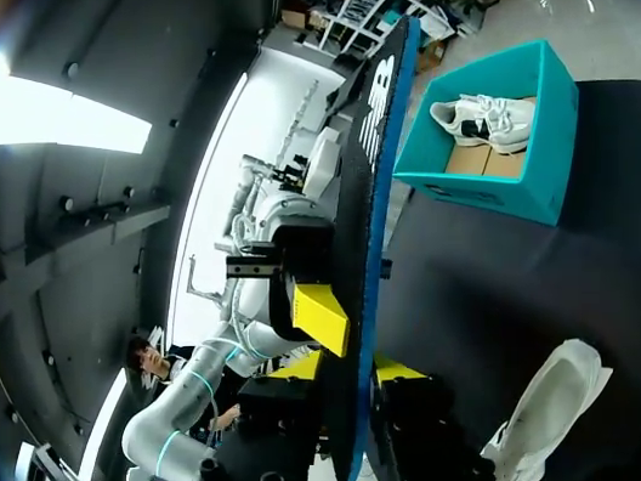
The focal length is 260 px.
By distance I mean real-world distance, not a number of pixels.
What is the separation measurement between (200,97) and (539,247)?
5.053 m

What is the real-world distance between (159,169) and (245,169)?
3.564m

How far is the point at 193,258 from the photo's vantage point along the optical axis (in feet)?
6.202

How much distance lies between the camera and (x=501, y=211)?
38.0 cm

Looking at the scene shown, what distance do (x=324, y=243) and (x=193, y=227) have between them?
15.950ft

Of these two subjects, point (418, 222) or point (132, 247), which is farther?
point (132, 247)

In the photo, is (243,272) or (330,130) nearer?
(243,272)

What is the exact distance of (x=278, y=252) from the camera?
0.196 m

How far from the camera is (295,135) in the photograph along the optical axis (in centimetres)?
381.5

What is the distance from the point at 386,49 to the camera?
0.305ft

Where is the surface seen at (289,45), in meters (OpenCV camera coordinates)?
(-0.695, -3.678, 3.762)

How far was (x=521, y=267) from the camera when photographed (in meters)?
0.317

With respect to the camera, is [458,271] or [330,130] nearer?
[458,271]

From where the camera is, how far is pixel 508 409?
9.32 inches

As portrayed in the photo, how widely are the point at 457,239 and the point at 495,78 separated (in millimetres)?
383

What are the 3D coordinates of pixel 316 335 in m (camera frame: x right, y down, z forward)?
(-0.003, 0.047, 0.122)

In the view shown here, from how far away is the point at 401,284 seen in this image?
2.088ft
